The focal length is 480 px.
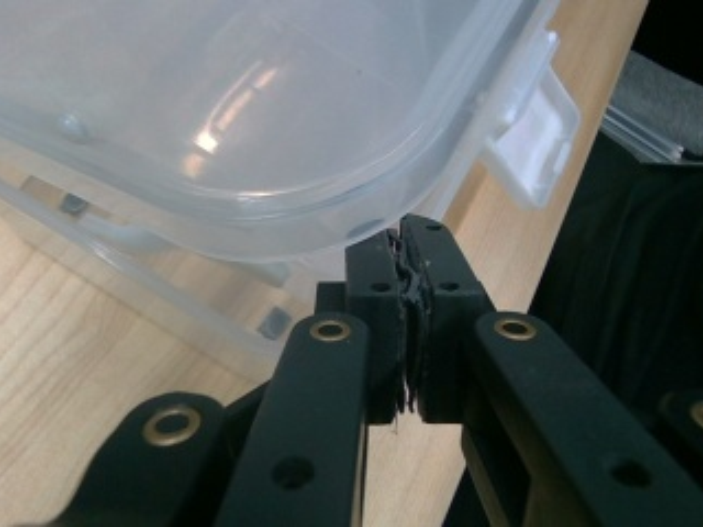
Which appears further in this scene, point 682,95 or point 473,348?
point 682,95

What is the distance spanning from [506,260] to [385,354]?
21.5 cm

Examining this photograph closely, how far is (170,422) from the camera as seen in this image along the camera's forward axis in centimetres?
6.2

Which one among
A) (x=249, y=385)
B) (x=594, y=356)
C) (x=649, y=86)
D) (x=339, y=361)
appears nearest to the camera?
(x=339, y=361)

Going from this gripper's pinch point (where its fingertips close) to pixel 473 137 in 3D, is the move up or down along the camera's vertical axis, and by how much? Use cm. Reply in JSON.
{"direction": "up", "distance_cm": 5.2}

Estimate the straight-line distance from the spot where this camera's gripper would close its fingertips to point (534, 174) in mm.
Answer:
145

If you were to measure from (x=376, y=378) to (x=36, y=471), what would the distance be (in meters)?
0.187

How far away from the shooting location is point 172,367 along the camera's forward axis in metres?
0.223

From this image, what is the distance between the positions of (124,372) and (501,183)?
0.632 feet

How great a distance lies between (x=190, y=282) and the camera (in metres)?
0.240

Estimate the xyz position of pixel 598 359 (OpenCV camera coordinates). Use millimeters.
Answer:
(144, 56, 274)

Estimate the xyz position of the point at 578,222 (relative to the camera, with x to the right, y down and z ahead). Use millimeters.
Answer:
(168, -30, 349)

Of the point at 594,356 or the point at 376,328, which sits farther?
the point at 594,356

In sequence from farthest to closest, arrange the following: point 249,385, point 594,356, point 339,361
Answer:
point 594,356, point 249,385, point 339,361

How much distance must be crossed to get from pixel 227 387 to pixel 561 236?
0.838 ft

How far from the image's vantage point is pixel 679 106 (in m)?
1.337

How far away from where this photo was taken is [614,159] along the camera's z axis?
42.1 cm

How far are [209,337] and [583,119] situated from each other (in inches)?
11.59

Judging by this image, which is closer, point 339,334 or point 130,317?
point 339,334

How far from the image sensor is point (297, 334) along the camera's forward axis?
77 millimetres

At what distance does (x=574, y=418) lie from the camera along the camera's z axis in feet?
0.188

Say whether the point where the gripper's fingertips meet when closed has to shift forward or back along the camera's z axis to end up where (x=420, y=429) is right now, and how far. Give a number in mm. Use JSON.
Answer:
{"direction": "forward", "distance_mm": 124}

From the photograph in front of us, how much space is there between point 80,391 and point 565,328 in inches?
10.47

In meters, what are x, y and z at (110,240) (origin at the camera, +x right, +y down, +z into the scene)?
(-0.120, -0.011, 0.239)

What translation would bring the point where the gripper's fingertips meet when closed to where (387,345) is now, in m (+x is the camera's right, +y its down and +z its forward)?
(-0.005, 0.013, -0.025)

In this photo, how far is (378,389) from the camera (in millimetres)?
86

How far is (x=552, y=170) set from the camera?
0.744ft
